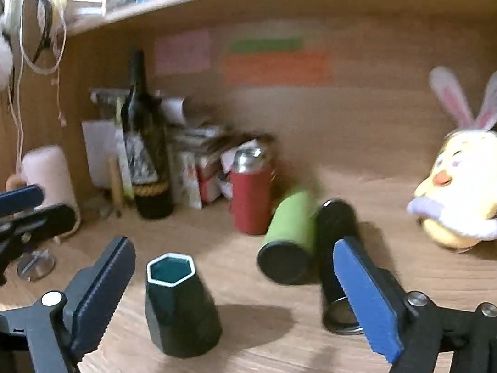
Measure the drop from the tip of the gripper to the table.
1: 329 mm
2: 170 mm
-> 2: 170 mm
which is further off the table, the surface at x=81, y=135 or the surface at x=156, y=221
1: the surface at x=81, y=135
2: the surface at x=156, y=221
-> 1: the surface at x=81, y=135
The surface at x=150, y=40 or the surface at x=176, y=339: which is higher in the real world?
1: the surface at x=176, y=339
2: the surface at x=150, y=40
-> 2: the surface at x=150, y=40
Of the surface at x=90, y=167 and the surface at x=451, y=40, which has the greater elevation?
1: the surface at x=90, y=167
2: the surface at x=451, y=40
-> 2: the surface at x=451, y=40
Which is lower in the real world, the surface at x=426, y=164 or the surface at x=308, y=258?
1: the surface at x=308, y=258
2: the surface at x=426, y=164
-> 1: the surface at x=308, y=258
